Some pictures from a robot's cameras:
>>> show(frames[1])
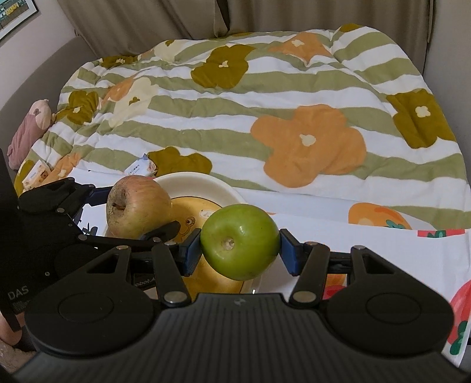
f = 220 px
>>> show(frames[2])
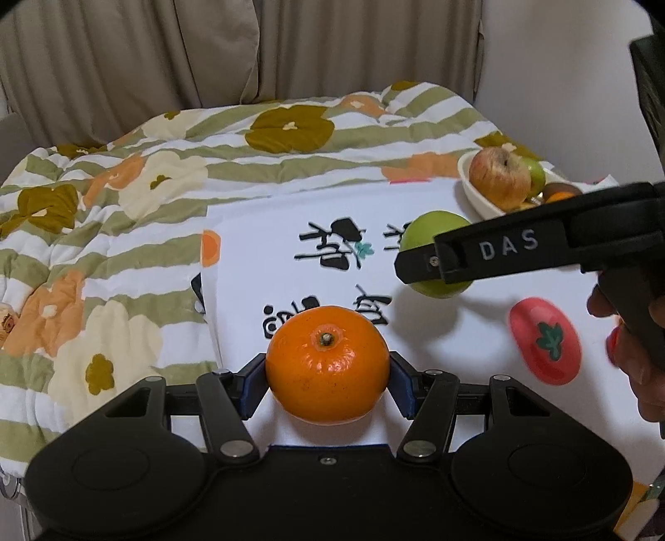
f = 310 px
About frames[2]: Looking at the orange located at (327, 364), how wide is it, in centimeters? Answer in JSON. {"result_cm": 5.4}
